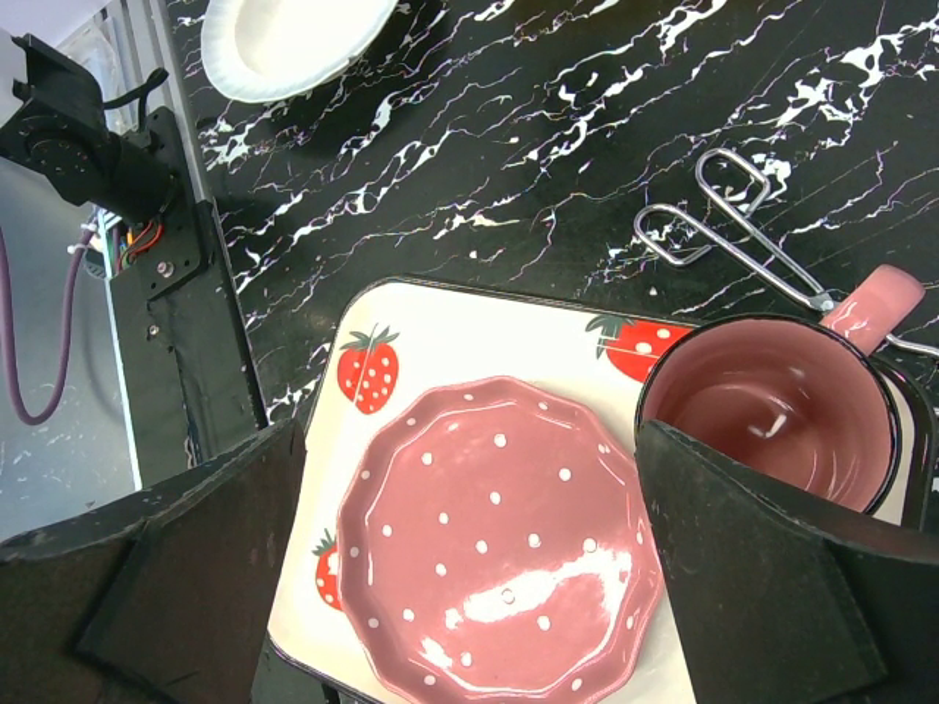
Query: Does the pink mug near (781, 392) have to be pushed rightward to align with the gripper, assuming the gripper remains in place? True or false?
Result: false
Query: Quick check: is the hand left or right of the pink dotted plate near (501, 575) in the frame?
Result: left
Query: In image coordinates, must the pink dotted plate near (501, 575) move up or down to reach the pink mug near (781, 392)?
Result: up
